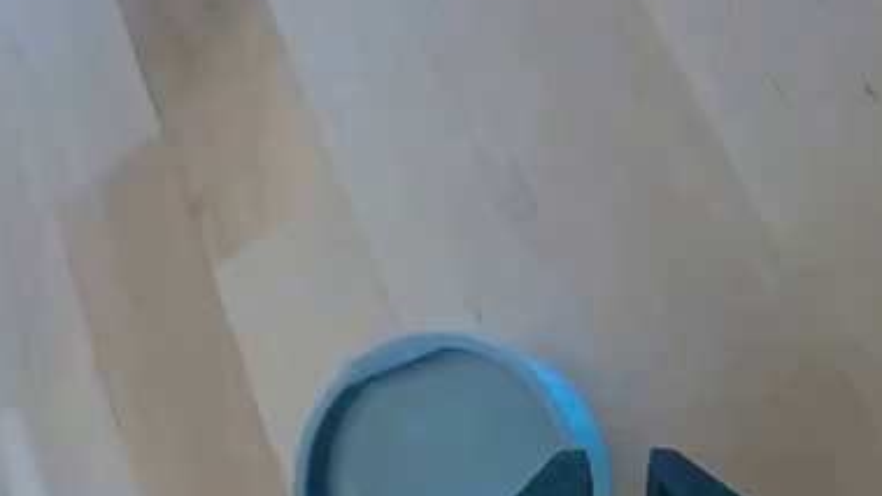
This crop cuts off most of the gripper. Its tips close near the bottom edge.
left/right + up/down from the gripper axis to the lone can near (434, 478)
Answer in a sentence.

You'd move 3.3 cm to the left and 2.4 cm down.

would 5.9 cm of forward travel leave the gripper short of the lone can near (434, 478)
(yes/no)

No.

